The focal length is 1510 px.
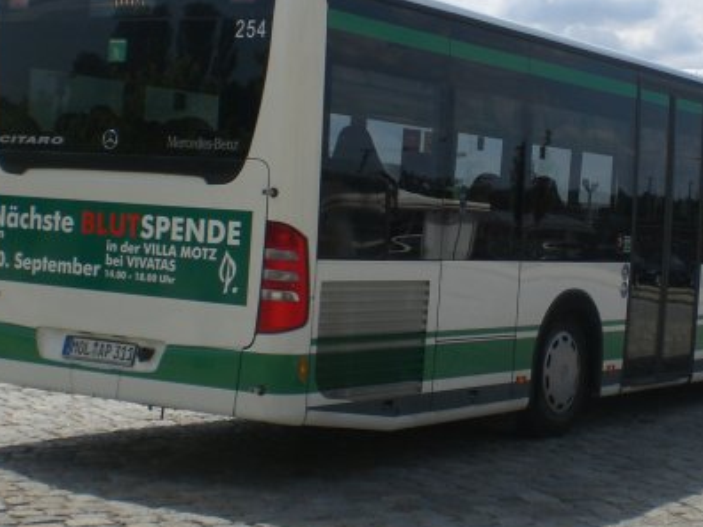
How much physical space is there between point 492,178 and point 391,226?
4.48 feet

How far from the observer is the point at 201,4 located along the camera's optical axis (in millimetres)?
9262

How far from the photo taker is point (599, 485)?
382 inches

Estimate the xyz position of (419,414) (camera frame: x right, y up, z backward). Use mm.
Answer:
(448, -983, -9897)

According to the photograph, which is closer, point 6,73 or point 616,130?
point 6,73

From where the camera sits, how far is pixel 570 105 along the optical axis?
38.0 ft

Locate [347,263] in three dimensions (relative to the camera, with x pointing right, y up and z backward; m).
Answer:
(-0.03, 0.00, -9.15)

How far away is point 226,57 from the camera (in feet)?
29.9

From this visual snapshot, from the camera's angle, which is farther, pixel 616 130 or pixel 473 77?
pixel 616 130

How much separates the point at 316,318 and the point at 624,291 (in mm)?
4295

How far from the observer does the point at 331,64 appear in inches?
355

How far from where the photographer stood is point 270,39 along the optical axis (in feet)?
29.2

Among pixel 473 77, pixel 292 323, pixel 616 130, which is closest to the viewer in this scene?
pixel 292 323

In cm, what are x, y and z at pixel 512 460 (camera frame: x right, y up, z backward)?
(113, -139, -1066)

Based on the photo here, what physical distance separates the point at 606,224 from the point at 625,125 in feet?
2.98

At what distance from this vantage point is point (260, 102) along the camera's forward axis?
8.90 m

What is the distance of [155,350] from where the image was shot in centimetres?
931

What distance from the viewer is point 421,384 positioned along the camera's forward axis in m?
9.90

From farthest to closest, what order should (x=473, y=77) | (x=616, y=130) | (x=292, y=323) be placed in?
1. (x=616, y=130)
2. (x=473, y=77)
3. (x=292, y=323)

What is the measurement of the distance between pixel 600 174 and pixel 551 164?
89cm

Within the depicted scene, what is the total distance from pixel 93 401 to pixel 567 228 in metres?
4.58

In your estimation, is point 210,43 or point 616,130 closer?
point 210,43

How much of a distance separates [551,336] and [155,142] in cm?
371
